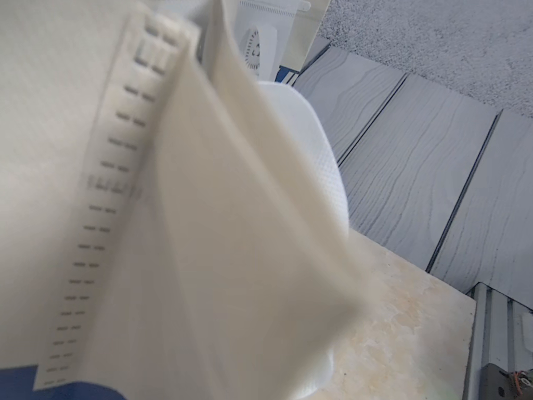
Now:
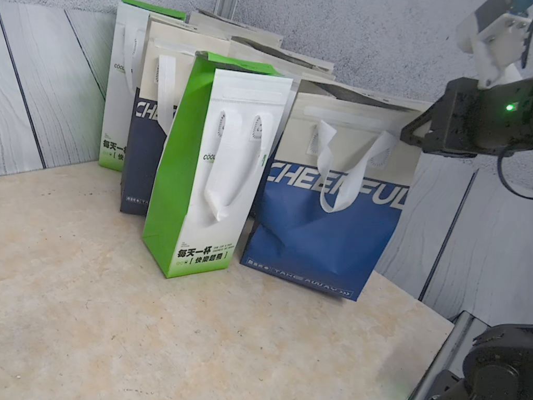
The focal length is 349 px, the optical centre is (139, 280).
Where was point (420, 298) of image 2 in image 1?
[429, 271]
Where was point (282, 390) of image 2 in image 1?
out of view
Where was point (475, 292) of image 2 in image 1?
[494, 260]
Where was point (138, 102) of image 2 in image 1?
hidden
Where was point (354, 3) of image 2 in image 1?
out of view
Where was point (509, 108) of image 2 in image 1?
moved
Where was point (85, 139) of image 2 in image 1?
hidden
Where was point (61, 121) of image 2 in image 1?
out of view
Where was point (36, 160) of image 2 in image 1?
out of view
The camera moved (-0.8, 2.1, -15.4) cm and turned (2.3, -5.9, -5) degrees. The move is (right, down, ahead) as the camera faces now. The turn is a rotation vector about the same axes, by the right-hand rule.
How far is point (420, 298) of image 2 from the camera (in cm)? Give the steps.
In image 1: (429, 271)
Lens distortion: small
Corrected for the turn = (429, 271) rotated by (-2.3, 5.9, 5) degrees = (495, 314)
Disparity in x = 495 - 420 = 75 px
Pixels from centre = 495 - 139 = 356 px
Depth = (focal length · move right - pixels from centre · move ahead) / disparity = (349 · (-0.8) - 356 · (-15.4)) / 75 = (-279.2 - (-5482.4)) / 75 = 5203.2 / 75 = 69.4 cm
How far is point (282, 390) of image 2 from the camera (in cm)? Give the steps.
In image 1: out of view, so can't triangulate
Estimated depth ≈ 44.5 cm
